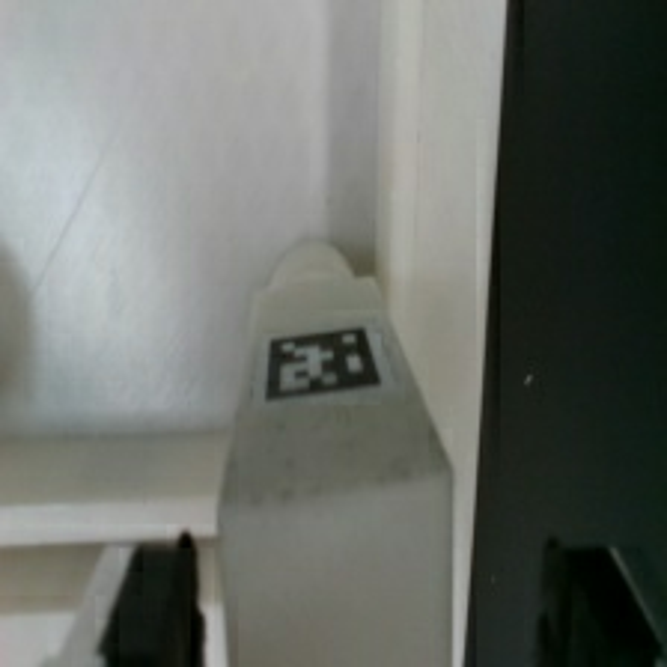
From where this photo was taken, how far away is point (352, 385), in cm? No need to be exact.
8 cm.
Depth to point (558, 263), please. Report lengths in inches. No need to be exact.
6 in, roughly.
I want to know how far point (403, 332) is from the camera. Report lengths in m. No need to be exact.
Maybe 0.13 m.
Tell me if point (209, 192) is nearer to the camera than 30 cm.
yep
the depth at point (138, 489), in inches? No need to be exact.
Around 5 in.
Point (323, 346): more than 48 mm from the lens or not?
yep
